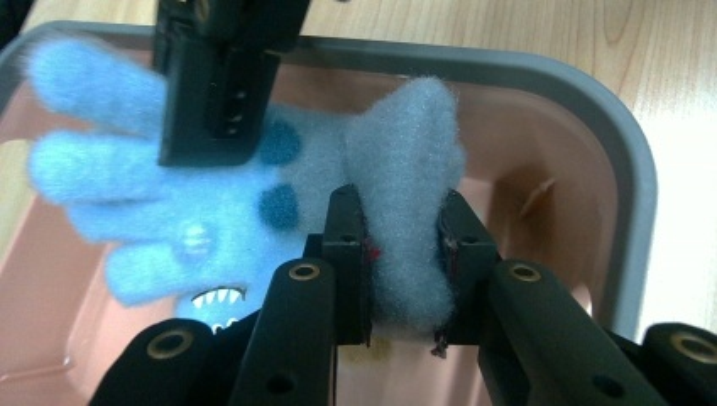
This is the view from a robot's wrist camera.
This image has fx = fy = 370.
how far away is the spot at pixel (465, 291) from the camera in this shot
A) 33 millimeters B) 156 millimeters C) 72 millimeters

C

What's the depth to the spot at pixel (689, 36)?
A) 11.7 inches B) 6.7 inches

B

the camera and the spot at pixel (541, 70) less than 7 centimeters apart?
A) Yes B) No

B

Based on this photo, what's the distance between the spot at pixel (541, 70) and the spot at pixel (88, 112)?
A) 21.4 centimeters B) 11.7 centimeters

B

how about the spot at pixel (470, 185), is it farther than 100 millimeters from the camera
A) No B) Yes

B

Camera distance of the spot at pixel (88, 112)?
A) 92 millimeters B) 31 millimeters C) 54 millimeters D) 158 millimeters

A

